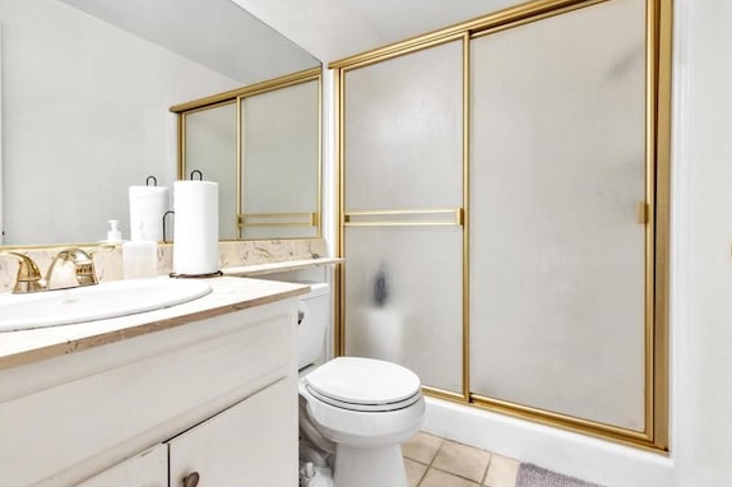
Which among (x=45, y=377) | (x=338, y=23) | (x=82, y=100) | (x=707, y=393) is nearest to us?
(x=45, y=377)

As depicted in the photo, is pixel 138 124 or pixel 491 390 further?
pixel 491 390

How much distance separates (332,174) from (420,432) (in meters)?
1.41

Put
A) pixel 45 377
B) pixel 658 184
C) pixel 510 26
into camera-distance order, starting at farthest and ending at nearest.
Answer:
1. pixel 510 26
2. pixel 658 184
3. pixel 45 377

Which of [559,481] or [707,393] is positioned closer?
[707,393]

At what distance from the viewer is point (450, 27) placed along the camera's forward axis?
5.25 ft

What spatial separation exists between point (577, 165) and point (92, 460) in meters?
1.62

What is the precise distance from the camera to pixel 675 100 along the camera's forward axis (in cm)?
120

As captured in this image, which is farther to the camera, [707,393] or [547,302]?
[547,302]

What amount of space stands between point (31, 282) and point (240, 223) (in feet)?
2.51

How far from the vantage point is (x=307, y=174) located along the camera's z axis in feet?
6.23

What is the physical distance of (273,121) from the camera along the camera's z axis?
5.57 feet

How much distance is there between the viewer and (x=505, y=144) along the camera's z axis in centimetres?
151

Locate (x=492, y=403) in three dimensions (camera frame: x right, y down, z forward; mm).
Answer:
(567, 713, 1546)

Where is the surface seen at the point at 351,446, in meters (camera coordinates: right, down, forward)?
(-0.05, 0.67, 1.16)

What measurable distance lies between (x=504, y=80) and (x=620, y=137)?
0.52 m

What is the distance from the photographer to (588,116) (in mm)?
1336

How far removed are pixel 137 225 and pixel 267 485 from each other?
0.85 metres

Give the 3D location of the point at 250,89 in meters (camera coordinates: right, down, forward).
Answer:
(-0.51, -0.68, 1.54)

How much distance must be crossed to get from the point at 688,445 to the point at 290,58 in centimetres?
224

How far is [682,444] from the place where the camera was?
118cm

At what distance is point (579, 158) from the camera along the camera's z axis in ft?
4.44

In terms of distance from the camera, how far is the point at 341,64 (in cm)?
193
